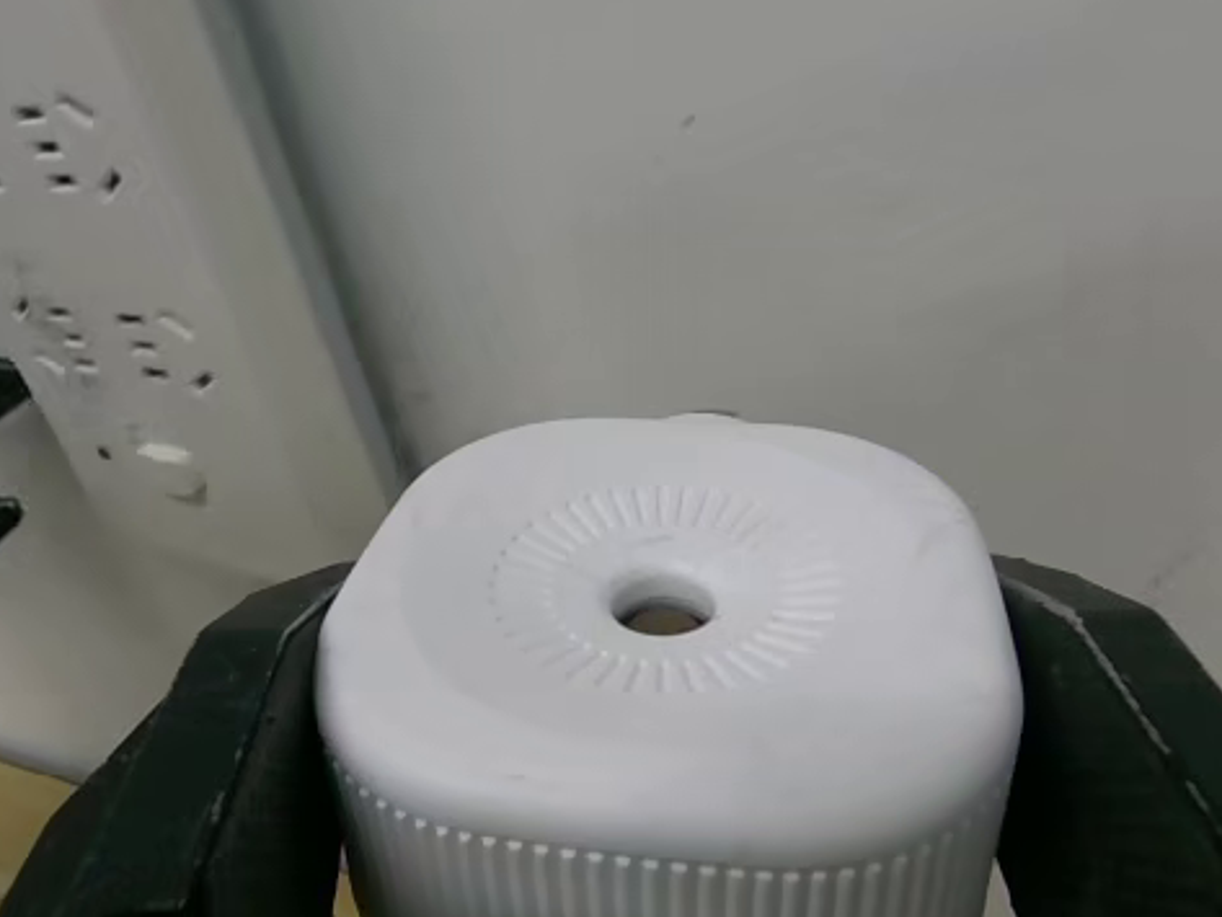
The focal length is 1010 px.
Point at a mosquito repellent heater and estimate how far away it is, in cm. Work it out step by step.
Pixel: (660, 690)
Endpoints: (329, 760), (1016, 760)
Size in pixels = 1016 − 329 = 687 px
Actual size ≈ 4.8 cm
Depth = focal length × actual size ÷ size in pixels = 1010 × 4.8 ÷ 687 = 7.1 cm
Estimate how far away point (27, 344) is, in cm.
21.0
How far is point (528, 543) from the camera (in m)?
0.091
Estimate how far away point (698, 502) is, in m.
0.097
